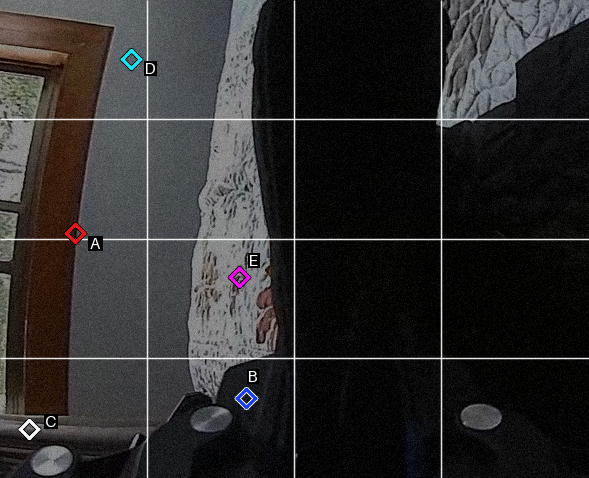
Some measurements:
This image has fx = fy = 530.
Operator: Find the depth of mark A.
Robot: 172.9 cm
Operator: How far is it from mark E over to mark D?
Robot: 138.0 cm
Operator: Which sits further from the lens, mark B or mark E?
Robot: Mark E
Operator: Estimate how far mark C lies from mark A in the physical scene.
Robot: 70.1 cm
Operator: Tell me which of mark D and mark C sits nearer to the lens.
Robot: Mark C
